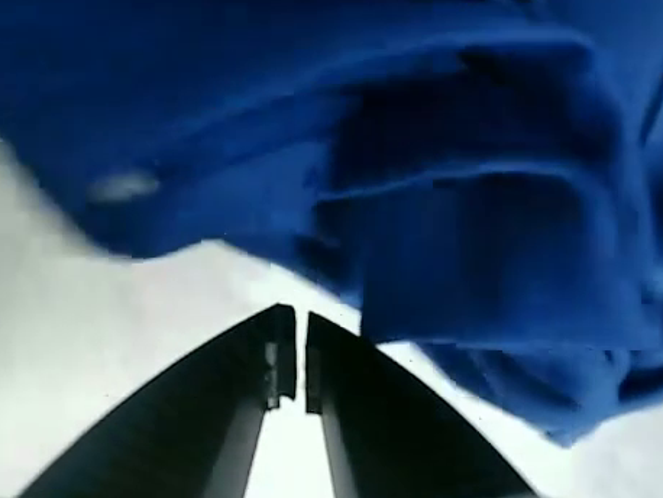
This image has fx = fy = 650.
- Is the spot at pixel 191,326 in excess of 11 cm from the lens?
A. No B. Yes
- B. Yes
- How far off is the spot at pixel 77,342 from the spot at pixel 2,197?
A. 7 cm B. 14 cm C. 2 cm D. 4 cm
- D. 4 cm
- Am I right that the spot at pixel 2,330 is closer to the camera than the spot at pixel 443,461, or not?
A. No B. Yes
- A. No
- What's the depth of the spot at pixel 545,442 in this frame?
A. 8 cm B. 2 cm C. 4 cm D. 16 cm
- D. 16 cm
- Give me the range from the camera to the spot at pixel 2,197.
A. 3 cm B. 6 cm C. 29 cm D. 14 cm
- D. 14 cm
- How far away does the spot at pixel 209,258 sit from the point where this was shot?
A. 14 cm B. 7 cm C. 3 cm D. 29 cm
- A. 14 cm
